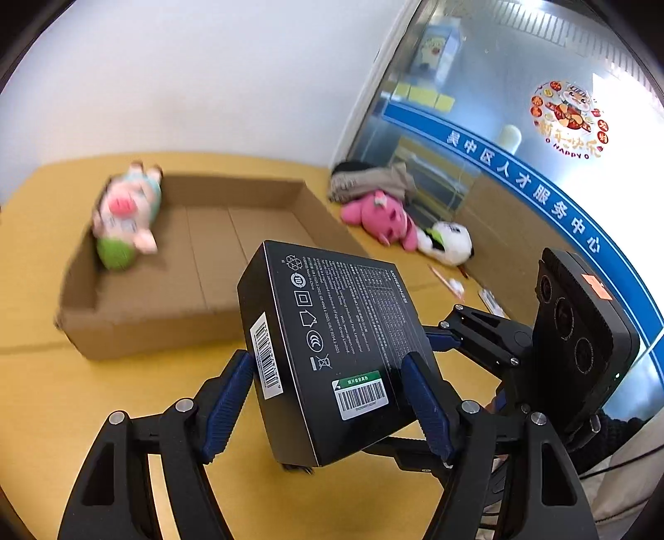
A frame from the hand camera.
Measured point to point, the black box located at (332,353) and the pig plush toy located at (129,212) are 33.3 centimetres apart.
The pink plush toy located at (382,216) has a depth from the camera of 63.3 centimetres.
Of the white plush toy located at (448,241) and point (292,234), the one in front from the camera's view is point (292,234).
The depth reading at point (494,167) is 66.4 centimetres.
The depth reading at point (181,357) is 25.4 centimetres.
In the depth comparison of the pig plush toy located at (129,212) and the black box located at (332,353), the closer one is the black box.
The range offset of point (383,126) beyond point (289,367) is 90.5 centimetres.
